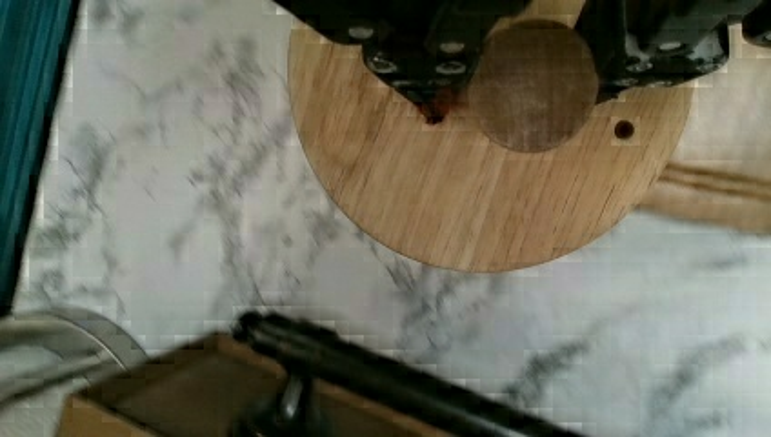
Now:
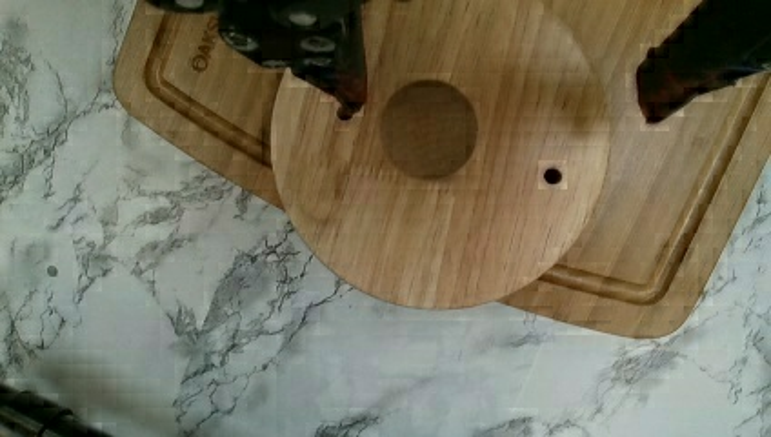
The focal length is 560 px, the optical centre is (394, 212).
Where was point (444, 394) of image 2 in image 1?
[651, 319]
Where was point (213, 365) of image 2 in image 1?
[429, 304]
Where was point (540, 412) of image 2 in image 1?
[752, 330]
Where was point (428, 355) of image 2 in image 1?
[632, 283]
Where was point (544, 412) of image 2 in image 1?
[756, 330]
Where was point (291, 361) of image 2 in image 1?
[500, 297]
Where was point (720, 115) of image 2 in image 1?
out of view
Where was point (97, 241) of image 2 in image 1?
[322, 205]
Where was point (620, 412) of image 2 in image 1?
out of view
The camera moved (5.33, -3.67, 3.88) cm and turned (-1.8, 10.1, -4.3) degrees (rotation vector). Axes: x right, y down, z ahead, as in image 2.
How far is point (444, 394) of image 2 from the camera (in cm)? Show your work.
Match in image 1: (651, 319)
Lens distortion: small
Without the rotation = (651, 319) rotated by (1.8, -10.1, 4.3) degrees = (531, 309)
Shift in x = 531 - 444 = 87 px
Pixels from centre = 531 - 394 = 137 px
Depth = (focal length * move right - pixels from centre * move ahead) / shift = (560 * 5.33 - 137 * 3.88) / 87 = (2984.8 - 531.56) / 87 = 2453.24 / 87 = 28.2 cm
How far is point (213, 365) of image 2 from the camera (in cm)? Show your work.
Match in image 1: (429, 304)
Lens distortion: small
Without the rotation = (429, 304) rotated by (1.8, -10.1, 4.3) degrees = (324, 285)
Shift in x = 324 - 213 = 111 px
Pixels from centre = 324 - 394 = -70 px
Depth = (focal length * move right - pixels from centre * move ahead) / shift = (560 * 5.33 - (-70) * 3.88) / 111 = (2984.8 - (-271.6)) / 111 = 3256.4 / 111 = 29.3 cm
